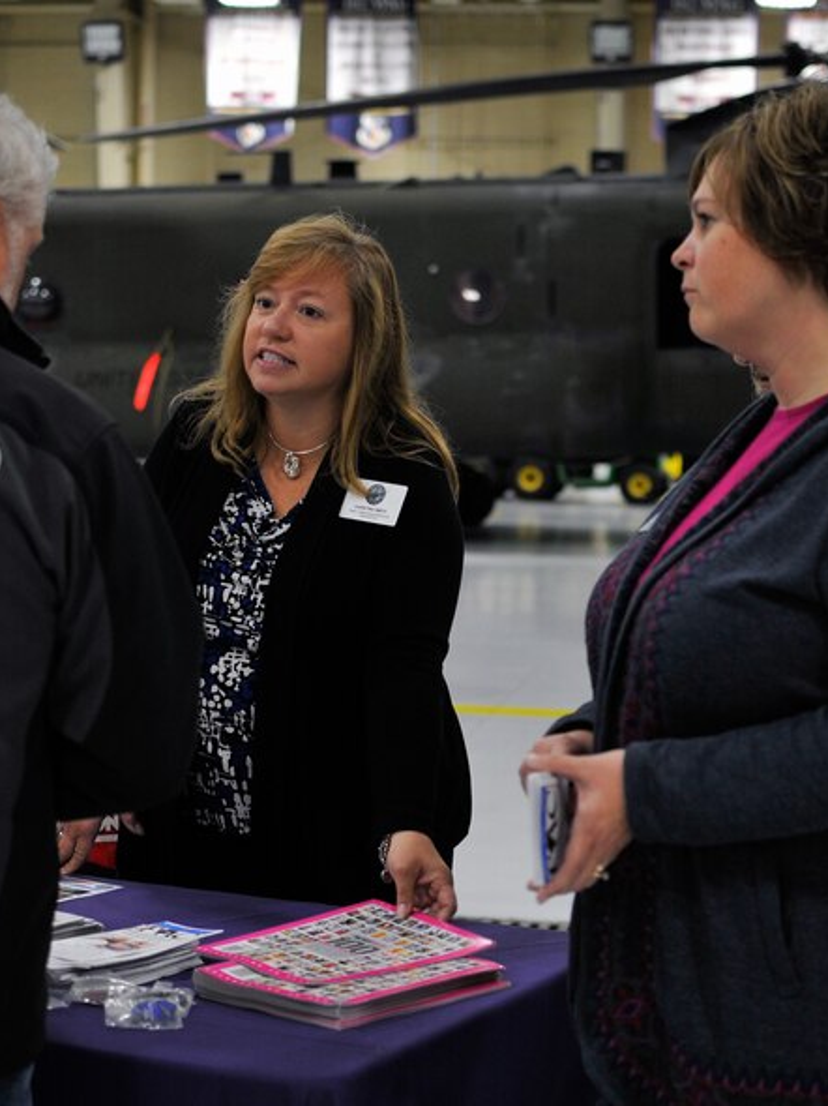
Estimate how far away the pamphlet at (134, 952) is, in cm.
212.1
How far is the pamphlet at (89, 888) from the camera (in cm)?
251.6
